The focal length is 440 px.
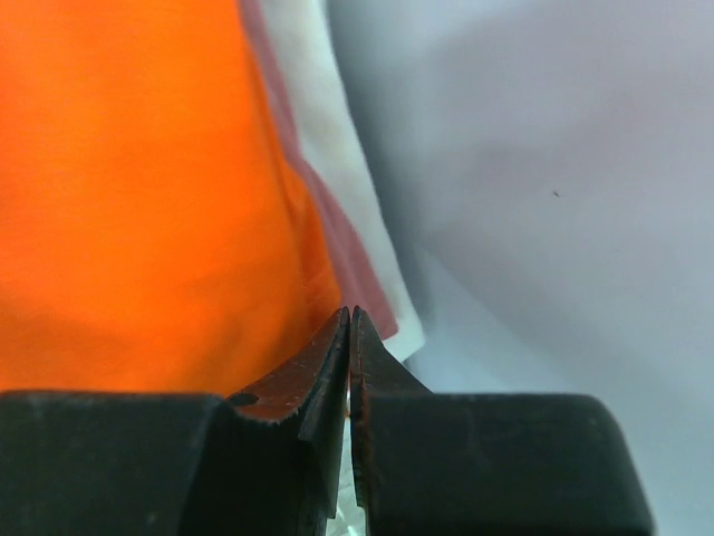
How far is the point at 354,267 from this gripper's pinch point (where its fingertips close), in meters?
0.033

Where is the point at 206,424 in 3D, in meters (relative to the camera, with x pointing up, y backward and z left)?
(-0.012, -0.033, 0.012)

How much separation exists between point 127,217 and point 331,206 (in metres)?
0.072

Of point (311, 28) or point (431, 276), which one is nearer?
point (311, 28)

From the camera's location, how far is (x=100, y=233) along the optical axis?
123 millimetres

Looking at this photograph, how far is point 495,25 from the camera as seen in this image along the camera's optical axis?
12.8cm

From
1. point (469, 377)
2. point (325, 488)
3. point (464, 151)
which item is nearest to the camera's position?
point (325, 488)

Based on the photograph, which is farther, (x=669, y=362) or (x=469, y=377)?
(x=469, y=377)

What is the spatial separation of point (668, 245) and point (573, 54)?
0.052 m

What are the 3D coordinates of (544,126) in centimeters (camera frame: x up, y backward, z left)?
(4.0, -12.4, -5.1)

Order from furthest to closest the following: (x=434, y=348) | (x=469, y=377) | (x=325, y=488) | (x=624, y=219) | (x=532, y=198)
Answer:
(x=434, y=348) → (x=469, y=377) → (x=532, y=198) → (x=624, y=219) → (x=325, y=488)

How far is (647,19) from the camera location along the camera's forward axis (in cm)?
9.2

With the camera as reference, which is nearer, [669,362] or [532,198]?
[669,362]

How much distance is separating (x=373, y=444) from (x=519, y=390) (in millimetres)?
163

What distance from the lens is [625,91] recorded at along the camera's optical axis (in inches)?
3.97

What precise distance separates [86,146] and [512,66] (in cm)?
12.3

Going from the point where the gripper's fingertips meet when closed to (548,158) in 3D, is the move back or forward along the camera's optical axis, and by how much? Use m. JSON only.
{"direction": "back", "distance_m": 0.022}

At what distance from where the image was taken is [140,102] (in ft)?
0.413

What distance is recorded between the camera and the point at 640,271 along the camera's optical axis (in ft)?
0.368

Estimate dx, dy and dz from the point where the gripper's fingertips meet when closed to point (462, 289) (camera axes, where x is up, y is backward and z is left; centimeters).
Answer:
(0.8, -4.2, -4.7)

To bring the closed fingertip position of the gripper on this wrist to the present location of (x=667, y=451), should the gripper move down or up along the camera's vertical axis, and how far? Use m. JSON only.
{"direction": "down", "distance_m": 0.034}

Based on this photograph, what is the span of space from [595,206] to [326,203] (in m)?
0.093

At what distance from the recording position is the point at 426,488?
0.030 meters

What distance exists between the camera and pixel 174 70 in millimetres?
130

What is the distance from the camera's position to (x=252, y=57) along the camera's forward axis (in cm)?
14.4

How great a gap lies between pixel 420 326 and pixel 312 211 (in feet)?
0.261

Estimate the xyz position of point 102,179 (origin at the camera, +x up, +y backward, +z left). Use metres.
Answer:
(0.024, -0.122, 0.074)
